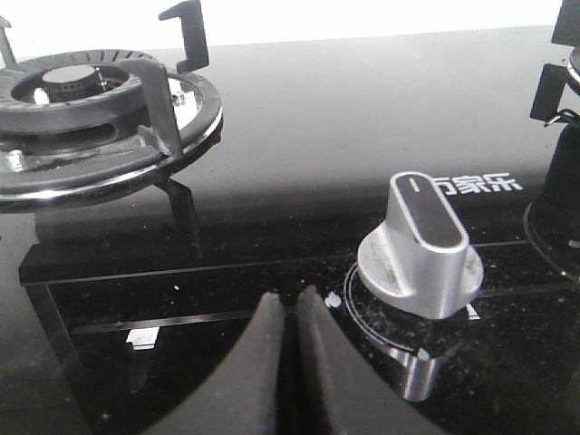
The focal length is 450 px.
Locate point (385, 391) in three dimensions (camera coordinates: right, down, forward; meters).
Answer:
(0.015, 0.031, 0.073)

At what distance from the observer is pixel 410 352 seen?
0.499 feet

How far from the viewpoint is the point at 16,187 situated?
0.242 metres

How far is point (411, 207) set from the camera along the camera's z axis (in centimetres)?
15.1

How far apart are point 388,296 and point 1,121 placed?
25.8 centimetres

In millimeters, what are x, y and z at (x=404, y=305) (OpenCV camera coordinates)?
(38, 35, 149)

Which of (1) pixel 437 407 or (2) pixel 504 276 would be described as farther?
(2) pixel 504 276

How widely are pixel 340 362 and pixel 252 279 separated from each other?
0.110m

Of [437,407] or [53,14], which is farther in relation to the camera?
[53,14]

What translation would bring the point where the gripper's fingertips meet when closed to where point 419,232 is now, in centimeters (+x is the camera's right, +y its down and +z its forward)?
(4.1, -2.3, 2.4)

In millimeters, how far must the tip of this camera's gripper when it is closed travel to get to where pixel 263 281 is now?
70

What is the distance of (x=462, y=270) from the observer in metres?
0.141

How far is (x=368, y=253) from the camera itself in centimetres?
16.6

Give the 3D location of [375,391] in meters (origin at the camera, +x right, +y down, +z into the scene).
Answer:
(0.014, 0.031, 0.072)

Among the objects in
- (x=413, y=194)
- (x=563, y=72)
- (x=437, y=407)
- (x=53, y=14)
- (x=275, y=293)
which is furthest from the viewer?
(x=53, y=14)

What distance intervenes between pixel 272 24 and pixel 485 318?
0.486 m

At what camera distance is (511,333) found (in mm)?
159

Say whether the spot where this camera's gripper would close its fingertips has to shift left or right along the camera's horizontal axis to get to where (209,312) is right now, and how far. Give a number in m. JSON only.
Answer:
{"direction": "left", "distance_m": 0.031}

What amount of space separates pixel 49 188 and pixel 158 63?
0.300 feet

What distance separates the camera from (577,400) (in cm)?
13.6

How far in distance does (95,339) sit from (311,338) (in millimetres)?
111

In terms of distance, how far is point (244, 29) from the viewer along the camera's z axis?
558 mm

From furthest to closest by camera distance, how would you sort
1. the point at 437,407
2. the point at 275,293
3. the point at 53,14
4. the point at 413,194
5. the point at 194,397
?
1. the point at 53,14
2. the point at 275,293
3. the point at 413,194
4. the point at 437,407
5. the point at 194,397

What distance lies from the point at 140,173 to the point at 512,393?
208 millimetres

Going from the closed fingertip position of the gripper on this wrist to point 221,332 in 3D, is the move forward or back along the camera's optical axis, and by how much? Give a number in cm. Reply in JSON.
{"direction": "forward", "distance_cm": 4.9}

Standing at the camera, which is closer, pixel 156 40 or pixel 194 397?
pixel 194 397

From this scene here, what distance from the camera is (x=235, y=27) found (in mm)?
555
